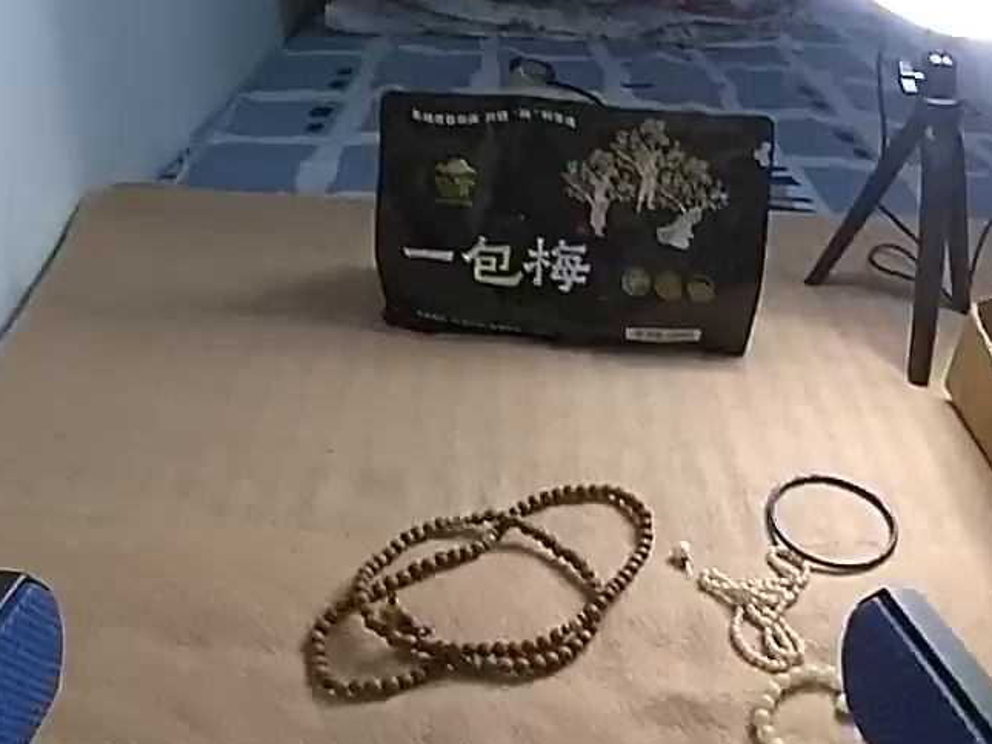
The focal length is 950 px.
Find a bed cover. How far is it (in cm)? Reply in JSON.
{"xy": [294, 128], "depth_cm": 96.8}
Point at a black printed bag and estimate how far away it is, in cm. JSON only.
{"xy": [551, 219], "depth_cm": 55.7}
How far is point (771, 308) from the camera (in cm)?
61.8
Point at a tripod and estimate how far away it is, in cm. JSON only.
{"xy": [935, 128], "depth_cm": 53.0}
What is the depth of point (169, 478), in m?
0.463
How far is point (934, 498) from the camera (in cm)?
44.8
